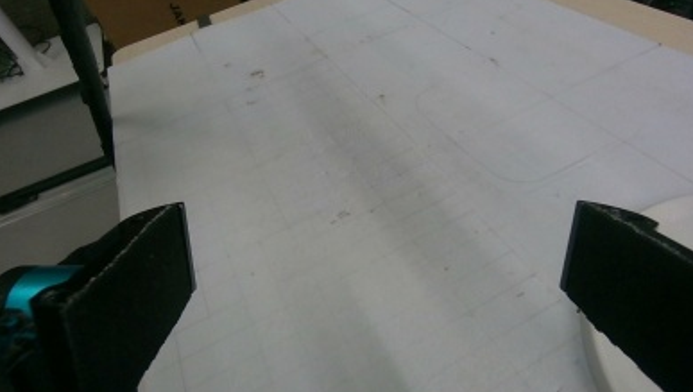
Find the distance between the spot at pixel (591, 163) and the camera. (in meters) The depth is 0.284 meters.
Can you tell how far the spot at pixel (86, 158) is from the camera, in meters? 1.505 meters or so.
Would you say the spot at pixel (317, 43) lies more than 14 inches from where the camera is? Yes.
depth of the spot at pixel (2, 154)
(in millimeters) The spot at pixel (2, 154) sits about 1636 millimeters away.
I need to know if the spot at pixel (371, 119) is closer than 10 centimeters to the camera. No.
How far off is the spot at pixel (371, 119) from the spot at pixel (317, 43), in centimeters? My estimate is 16.5 centimeters.
